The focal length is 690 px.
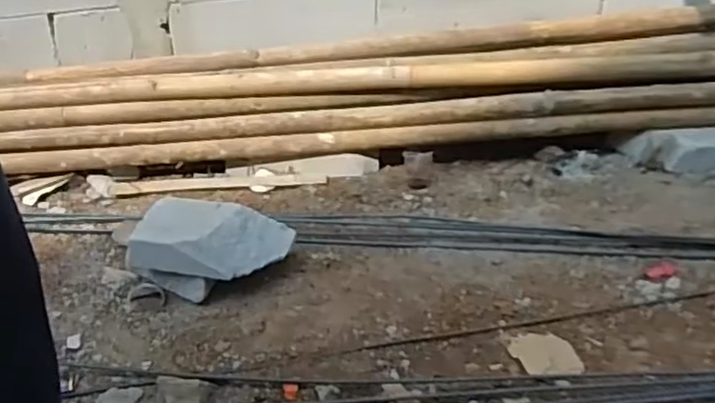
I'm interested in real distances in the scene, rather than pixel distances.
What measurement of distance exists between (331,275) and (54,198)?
2.822 ft

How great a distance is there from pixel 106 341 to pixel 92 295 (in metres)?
0.154

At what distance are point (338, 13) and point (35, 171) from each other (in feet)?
3.204

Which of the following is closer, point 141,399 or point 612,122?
point 141,399

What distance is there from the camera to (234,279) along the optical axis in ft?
4.709

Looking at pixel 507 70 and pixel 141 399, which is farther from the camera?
pixel 507 70

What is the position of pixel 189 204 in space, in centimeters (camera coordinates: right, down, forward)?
(-37.9, 0.7, 149.0)

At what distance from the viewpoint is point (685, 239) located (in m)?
1.654

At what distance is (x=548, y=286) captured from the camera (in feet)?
5.002

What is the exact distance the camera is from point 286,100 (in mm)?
1905

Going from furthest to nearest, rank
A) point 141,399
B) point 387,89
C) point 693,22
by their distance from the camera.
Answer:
point 693,22 → point 387,89 → point 141,399

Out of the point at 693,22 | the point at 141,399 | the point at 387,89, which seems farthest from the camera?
the point at 693,22

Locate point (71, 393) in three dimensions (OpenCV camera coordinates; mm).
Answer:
(-556, 375, 1237)

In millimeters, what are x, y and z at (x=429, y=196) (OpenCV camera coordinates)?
(161, -8, 1802)

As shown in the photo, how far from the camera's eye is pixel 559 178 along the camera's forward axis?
187.6 centimetres

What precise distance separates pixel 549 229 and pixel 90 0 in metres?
1.400

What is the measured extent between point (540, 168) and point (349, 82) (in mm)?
536

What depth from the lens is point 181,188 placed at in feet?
6.257

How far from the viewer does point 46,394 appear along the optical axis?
0.660 meters

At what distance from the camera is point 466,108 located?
1.887 m

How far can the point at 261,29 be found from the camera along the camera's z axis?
79.70 inches

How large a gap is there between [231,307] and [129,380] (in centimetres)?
27.2
